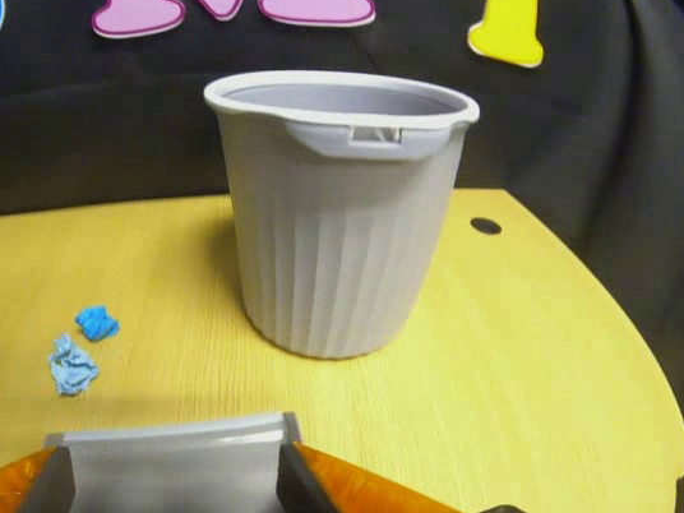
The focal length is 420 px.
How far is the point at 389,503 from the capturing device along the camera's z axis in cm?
10.2

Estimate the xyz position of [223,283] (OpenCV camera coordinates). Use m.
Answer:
(-0.133, 0.035, 0.447)

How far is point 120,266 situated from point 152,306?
105 mm

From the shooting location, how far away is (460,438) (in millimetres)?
298

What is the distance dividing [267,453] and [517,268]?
403 mm

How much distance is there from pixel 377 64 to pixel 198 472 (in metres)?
0.527

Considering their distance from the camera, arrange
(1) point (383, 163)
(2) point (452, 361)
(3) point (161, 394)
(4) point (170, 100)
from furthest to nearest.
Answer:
(4) point (170, 100)
(2) point (452, 361)
(3) point (161, 394)
(1) point (383, 163)

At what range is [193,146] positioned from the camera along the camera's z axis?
0.517 metres

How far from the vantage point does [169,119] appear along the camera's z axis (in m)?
0.475

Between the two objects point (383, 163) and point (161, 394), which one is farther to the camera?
point (161, 394)

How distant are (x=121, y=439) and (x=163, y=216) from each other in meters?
0.417

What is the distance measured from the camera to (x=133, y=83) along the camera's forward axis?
42.0 cm

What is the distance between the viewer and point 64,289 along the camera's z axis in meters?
0.404

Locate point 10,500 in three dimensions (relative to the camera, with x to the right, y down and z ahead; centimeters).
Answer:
(-8.4, 8.2, 6.7)

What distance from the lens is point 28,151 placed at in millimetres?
438

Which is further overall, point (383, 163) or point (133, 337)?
point (133, 337)

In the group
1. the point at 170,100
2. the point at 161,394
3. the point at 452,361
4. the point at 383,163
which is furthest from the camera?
the point at 170,100

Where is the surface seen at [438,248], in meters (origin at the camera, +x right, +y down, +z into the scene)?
(0.130, -0.013, 0.531)

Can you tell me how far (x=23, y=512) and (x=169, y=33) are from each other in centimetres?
50.8

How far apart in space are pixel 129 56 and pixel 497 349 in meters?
0.544

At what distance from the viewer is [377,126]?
0.209 m

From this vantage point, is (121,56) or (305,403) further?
(121,56)

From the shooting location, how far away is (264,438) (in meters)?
0.278
